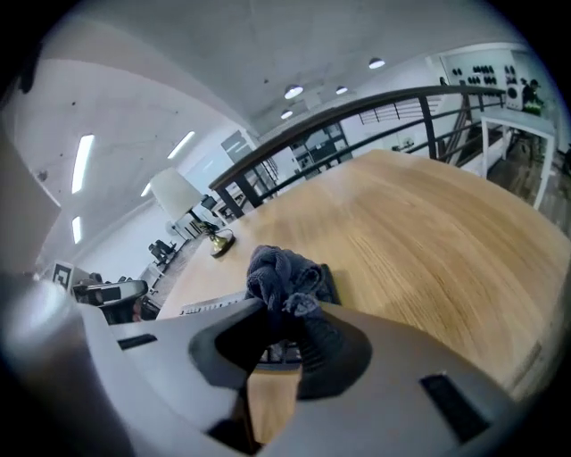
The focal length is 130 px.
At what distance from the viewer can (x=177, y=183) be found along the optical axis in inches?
14.33

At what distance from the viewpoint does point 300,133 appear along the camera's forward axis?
1.865 feet

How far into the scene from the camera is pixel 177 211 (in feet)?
1.20

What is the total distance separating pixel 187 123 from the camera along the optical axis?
9.241 ft

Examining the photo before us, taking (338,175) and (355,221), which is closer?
(355,221)

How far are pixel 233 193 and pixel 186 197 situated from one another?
6.340 ft

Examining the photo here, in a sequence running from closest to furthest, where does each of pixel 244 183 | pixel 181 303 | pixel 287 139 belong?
pixel 181 303
pixel 287 139
pixel 244 183

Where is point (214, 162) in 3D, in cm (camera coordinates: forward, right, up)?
(400.7, -240.9, 237.7)

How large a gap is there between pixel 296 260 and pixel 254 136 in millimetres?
6120

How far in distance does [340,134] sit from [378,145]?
1.77 m

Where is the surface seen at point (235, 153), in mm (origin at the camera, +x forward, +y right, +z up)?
(4034, -1657, 2651)

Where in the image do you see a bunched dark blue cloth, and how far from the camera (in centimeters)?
[283,270], 9.6 centimeters

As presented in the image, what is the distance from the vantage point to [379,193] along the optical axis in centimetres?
28.0

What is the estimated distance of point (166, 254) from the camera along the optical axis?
4141 mm

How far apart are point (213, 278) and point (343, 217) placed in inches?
16.25

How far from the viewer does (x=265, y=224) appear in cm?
48.4

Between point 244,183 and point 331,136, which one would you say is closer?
point 244,183

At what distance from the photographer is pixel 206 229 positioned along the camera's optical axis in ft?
1.59
